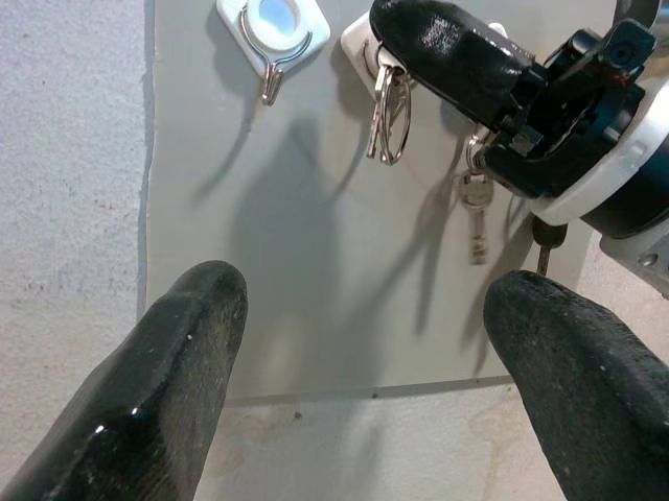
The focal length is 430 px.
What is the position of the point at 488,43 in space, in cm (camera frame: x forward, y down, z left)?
(16.0, -7.9, -5.6)

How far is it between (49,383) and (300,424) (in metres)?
0.14

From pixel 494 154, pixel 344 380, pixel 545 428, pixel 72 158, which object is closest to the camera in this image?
pixel 545 428

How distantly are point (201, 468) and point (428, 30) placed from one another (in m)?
0.17

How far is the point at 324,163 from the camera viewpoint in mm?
223

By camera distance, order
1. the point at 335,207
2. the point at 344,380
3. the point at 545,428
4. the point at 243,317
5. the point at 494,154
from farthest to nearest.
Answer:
the point at 344,380
the point at 335,207
the point at 494,154
the point at 243,317
the point at 545,428

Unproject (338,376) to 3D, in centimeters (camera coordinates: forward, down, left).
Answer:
(26.4, 7.9, 0.2)

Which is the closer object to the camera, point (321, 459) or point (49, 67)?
point (49, 67)

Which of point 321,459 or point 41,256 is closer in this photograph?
point 41,256

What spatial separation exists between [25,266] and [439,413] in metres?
0.27

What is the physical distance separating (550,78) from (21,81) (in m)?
0.21

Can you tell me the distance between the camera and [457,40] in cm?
16.4

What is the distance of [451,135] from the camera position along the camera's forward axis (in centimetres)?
24.4

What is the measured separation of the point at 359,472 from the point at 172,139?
0.809 ft

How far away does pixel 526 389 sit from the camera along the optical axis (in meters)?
0.09

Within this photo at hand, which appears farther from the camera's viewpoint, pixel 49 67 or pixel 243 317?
pixel 49 67

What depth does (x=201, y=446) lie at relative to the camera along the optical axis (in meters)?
0.07

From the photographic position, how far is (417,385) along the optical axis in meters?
0.29

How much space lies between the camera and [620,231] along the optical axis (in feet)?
0.52

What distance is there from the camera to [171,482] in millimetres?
62

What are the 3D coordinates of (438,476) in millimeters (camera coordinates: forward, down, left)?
(325, 175, -75)

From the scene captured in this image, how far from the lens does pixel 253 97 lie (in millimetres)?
202

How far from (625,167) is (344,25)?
0.466 ft
